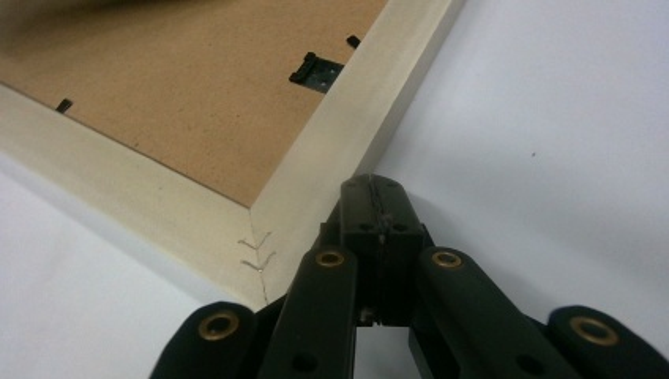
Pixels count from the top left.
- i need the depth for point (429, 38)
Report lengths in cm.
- 13.0 centimetres
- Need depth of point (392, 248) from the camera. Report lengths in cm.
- 7.5 centimetres
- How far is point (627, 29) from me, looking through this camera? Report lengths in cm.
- 13.4 centimetres
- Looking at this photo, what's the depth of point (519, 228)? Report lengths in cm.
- 10.7 centimetres
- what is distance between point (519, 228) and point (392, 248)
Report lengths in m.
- 0.056 metres
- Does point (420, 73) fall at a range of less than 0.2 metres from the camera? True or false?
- true
